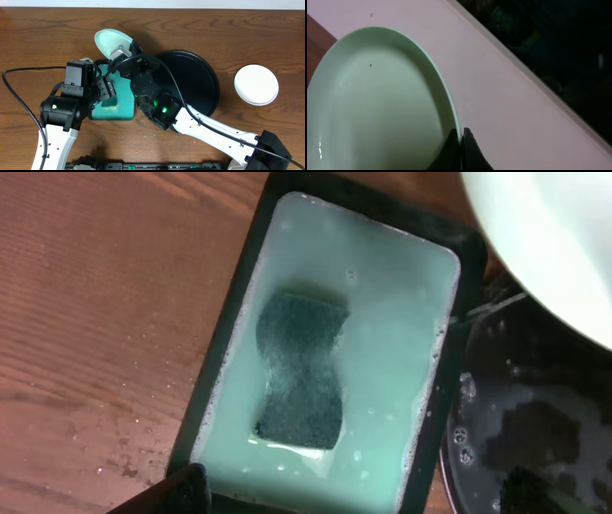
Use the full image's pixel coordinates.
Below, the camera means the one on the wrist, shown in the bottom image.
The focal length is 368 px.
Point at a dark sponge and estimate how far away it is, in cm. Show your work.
Location: (300, 367)
Edge pixels: (295, 445), (303, 295)
Size in the image = √((303 − 295)² + (445 − 295)²) = 150 px
Actual size ≈ 11.9 cm
Depth = focal length × actual size / size in the image = 368 × 11.9 / 150 = 29.2 cm
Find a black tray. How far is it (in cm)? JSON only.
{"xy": [557, 436], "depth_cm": 34.2}
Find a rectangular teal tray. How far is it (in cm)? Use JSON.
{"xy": [332, 356], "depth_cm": 30.4}
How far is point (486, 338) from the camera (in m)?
0.334
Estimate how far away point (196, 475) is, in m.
0.089
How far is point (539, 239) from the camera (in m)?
0.149
